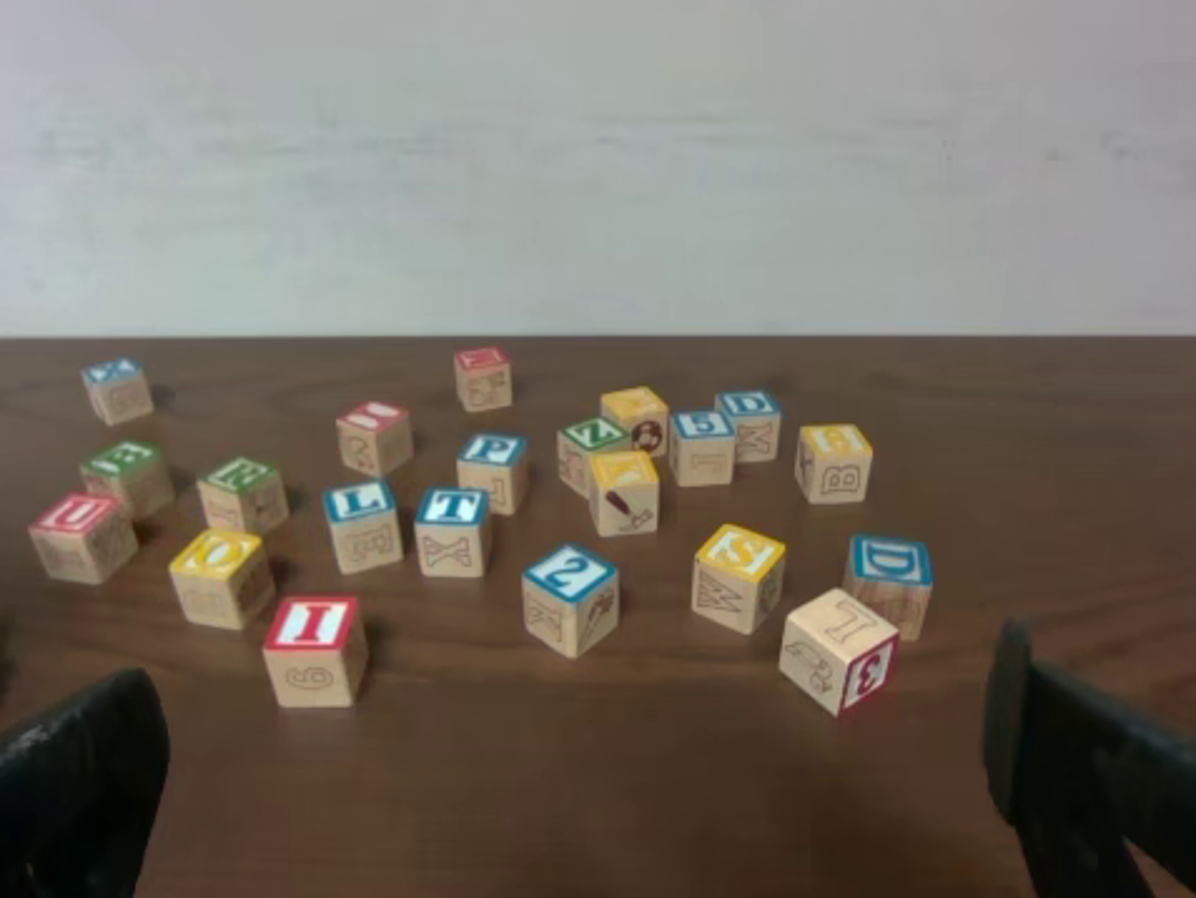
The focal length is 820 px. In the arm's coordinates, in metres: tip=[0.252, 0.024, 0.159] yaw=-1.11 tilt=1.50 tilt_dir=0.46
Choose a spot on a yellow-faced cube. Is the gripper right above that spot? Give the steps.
Yellow-faced cube: pixel (735, 598)
Spot straight below the gripper: below the picture
Offset right in the picture: about 0.062 m
Offset up in the picture: about 0.204 m
Picture right, in the arm's axes = (cos(yaw), sin(yaw)) = (cos(-1.11), sin(-1.11)) = (0.445, -0.896)
Picture up, in the arm's axes = (-sin(yaw), cos(yaw)) = (0.896, 0.445)
Move = offset right * picture right + offset up * picture up = 0.062 * (0.445, -0.896) + 0.204 * (0.896, 0.445) = (0.210, 0.035) m
Target = tip + move = (0.252, 0.024) + (0.210, 0.035) = (0.462, 0.059) m
Length of the move = sqrt(0.210^2 + 0.035^2) = 0.213 m
Lined up (within 0.02 m)? 0.213 >= 0.02, so no
